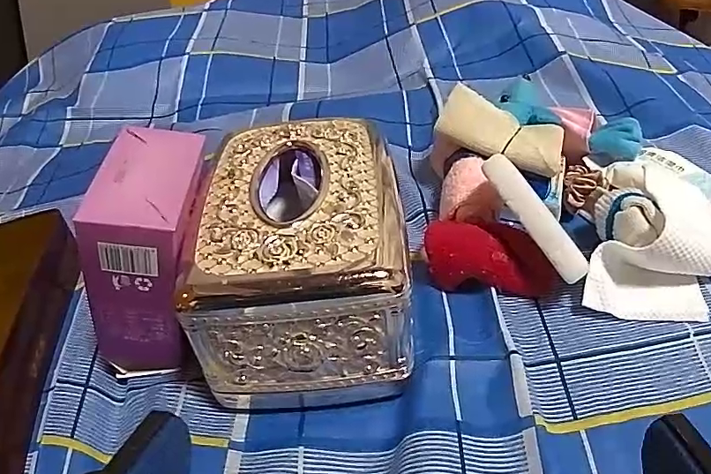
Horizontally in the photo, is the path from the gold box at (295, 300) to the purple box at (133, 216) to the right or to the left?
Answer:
left
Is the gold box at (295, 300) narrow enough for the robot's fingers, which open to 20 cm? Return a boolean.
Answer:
true
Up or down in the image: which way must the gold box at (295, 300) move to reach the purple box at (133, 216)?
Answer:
up
